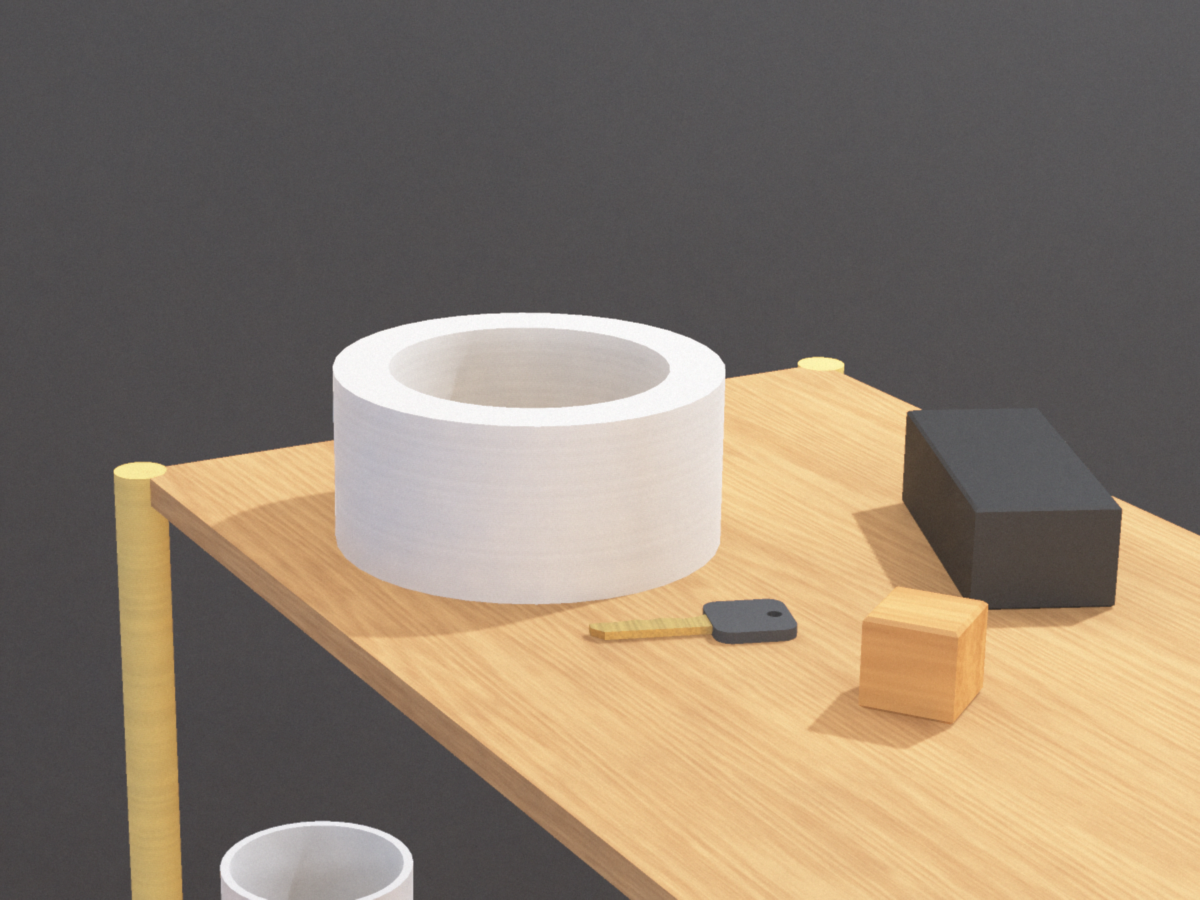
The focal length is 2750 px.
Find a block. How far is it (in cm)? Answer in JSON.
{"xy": [923, 654], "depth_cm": 63.6}
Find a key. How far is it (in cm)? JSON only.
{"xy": [713, 622], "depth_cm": 68.8}
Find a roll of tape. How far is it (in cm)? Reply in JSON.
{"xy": [528, 468], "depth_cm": 69.5}
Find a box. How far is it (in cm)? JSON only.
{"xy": [1011, 509], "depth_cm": 69.9}
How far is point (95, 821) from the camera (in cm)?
136.6
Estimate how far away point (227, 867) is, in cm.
95.0
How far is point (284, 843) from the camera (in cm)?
98.0
